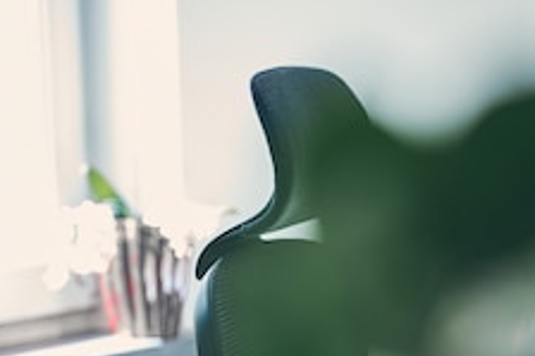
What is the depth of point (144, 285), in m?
4.31
